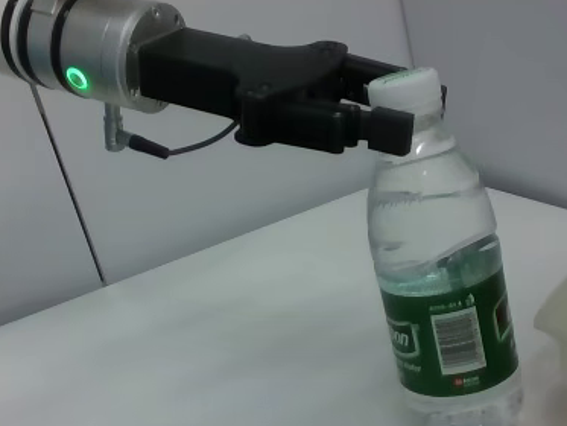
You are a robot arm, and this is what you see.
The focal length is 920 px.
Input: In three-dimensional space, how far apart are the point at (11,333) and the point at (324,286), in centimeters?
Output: 28.9
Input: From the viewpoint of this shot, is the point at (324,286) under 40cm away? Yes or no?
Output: No.
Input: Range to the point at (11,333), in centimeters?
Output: 81.1
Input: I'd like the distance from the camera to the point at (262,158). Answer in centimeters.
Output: 91.8
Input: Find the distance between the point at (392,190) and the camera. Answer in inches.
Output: 17.0
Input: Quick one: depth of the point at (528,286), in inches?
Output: 25.3
